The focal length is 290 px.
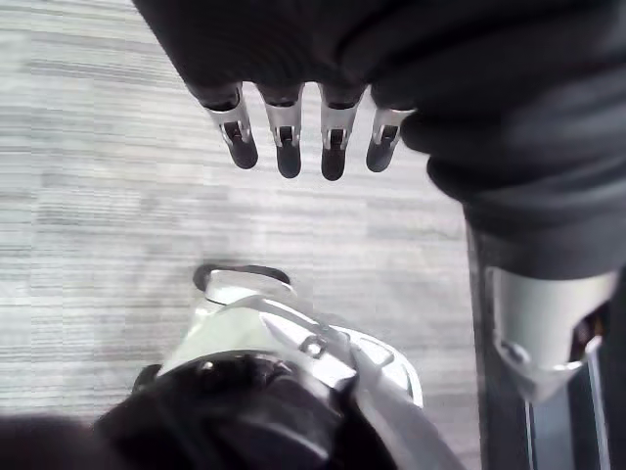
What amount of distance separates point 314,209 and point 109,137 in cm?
41.6

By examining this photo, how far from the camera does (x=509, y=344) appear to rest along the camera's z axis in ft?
0.281

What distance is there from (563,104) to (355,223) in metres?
0.598

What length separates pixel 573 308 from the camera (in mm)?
72

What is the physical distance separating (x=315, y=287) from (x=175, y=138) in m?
0.408

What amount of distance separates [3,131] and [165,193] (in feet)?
1.001

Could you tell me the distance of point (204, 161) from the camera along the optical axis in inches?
23.57

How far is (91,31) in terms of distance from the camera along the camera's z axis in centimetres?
59.6

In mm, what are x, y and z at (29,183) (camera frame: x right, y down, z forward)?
(-525, -107, 531)

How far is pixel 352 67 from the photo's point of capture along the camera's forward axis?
0.218ft

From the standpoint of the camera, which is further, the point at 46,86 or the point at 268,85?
the point at 46,86

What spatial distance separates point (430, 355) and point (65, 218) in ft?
2.494

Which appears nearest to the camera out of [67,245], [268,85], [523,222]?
[523,222]

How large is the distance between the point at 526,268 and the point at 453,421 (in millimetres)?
725

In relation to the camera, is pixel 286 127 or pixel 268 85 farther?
pixel 286 127

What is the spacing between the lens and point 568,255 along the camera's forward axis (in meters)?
0.065

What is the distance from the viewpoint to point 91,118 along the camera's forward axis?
0.567 meters

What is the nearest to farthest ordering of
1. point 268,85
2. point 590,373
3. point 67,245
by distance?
1. point 268,85
2. point 67,245
3. point 590,373

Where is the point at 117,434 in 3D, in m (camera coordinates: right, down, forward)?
(-0.072, 0.067, 0.104)

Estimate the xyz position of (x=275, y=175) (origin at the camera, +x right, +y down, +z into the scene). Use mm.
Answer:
(-98, -142, 625)

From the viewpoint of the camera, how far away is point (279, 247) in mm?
603

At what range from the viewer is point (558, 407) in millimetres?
563
